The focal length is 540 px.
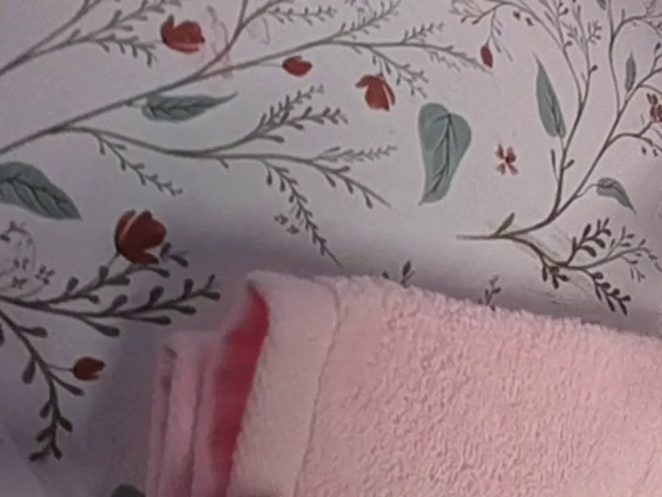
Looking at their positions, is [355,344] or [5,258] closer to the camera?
[5,258]

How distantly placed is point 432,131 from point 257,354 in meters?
0.087

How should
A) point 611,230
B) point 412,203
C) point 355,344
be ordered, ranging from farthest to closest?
point 611,230, point 412,203, point 355,344

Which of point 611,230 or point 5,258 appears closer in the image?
point 5,258

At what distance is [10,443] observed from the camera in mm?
92

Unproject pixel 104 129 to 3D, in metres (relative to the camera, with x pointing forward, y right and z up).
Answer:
(0.113, -0.051, 0.027)

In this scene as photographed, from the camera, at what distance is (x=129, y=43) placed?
0.391 feet

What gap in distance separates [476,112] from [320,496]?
12.2cm

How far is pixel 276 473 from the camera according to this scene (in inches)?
4.02

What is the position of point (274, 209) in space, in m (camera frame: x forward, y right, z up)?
(0.128, -0.013, 0.009)

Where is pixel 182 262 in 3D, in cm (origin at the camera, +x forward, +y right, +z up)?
(11.6, -3.3, -0.3)

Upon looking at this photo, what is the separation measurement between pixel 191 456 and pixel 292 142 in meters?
0.078

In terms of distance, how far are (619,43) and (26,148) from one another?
0.819 feet

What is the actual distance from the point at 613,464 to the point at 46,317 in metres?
0.174

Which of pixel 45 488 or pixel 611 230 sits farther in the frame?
pixel 611 230

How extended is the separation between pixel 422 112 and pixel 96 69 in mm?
91

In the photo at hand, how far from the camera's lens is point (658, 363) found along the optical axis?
172mm

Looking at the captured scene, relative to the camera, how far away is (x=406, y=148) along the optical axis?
0.490ft

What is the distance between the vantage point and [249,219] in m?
0.125

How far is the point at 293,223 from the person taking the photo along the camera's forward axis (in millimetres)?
130

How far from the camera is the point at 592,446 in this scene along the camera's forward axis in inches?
5.99

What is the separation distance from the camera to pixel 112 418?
4.04 inches

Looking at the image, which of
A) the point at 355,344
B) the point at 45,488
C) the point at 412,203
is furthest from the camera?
the point at 412,203
